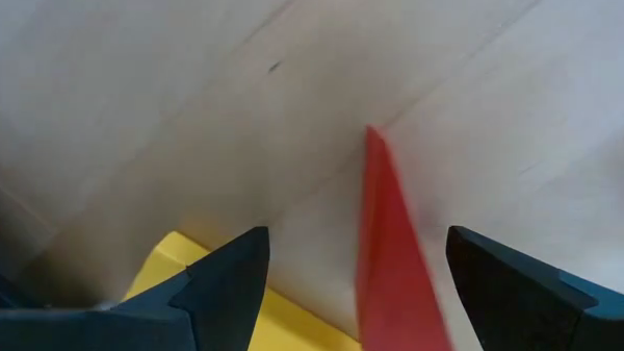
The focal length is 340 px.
If this photo were flipped top-to-bottom, would the red block at pixel (399, 318) be to the right or left of the yellow block at pixel (295, 342)?
Right
In this photo, which edge of the red block at pixel (399, 318) faces toward the yellow block at pixel (295, 342): left or right?
Left
